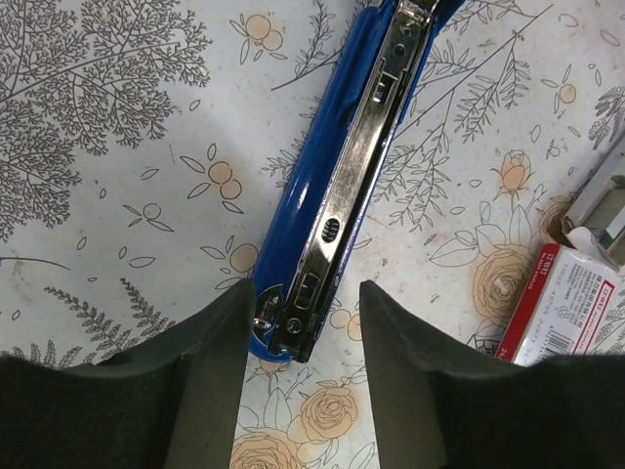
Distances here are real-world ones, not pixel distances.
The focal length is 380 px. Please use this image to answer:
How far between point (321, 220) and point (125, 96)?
3.56 inches

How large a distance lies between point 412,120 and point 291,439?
155 millimetres

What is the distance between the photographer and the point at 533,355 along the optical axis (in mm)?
171

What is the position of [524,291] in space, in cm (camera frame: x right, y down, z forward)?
(10.2, 2.5, 18.2)

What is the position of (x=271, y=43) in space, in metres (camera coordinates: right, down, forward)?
(-0.018, -0.081, 0.155)

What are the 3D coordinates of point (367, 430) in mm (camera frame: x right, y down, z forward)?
(25, 91, 180)

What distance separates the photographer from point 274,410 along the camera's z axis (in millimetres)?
170

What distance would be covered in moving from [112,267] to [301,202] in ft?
0.263

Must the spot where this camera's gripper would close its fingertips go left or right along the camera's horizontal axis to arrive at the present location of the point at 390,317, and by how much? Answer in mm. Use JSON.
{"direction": "right", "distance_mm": 24}

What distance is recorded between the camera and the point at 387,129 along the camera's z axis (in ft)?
0.459

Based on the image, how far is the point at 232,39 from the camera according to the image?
0.152 meters

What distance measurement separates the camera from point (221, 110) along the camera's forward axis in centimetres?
15.4

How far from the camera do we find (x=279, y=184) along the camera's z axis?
0.161m

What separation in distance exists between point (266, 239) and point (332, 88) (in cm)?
6.7

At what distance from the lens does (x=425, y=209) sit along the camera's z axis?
17.4cm

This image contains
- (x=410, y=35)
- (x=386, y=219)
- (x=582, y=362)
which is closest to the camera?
(x=582, y=362)

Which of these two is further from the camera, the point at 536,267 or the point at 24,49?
the point at 536,267

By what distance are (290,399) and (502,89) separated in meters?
0.173

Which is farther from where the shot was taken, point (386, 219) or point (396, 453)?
point (386, 219)

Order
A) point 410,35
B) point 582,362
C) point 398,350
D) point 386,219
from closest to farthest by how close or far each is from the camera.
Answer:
point 582,362
point 398,350
point 410,35
point 386,219

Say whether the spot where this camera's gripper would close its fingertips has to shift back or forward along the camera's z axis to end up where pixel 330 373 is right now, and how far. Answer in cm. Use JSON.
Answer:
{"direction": "forward", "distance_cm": 2.4}

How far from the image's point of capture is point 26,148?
0.466 ft

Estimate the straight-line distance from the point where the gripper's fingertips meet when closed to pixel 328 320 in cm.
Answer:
3.0

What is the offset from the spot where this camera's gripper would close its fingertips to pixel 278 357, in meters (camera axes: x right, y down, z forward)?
(-0.012, 0.031, 0.012)

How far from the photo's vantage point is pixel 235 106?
0.155 meters
